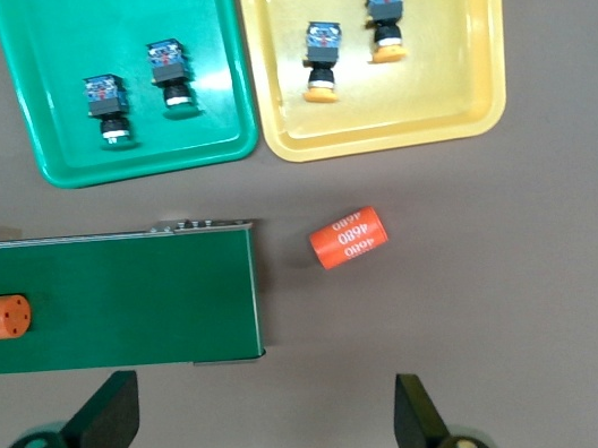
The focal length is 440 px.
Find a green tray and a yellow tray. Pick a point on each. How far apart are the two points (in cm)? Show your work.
Green tray: at (49, 20), depth ≈ 47.9 cm
Yellow tray: at (444, 66), depth ≈ 48.7 cm
Gap in the image plane ≈ 44.1 cm
Depth gap = 48.7 − 47.9 = 0.8 cm
Total distance = √(gap in the image plane² + depth gap²) = √(44.1² + 0.8²) = 44.1 cm
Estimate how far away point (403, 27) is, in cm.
47.8
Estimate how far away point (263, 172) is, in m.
0.52
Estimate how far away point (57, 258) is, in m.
0.47
